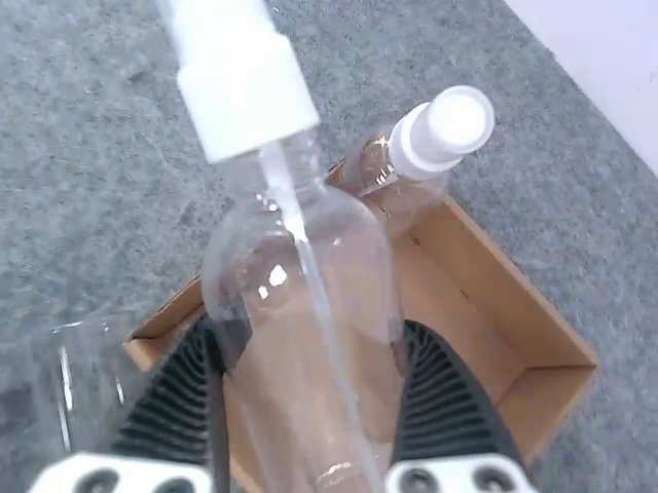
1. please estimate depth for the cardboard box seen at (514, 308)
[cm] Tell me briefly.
Along the camera's viewing axis, the cardboard box seen at (514, 308) is 25.5 cm out.
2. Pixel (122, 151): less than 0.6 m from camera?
yes
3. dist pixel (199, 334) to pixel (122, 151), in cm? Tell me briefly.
distance from pixel (199, 334) to pixel (122, 151) is roughly 19.7 cm
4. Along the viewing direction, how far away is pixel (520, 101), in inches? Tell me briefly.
The estimated depth of pixel (520, 101) from the camera is 13.5 in.
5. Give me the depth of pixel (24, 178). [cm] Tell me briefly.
The distance between the lens and pixel (24, 178) is 25.4 cm.
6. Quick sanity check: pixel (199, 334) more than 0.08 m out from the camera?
yes
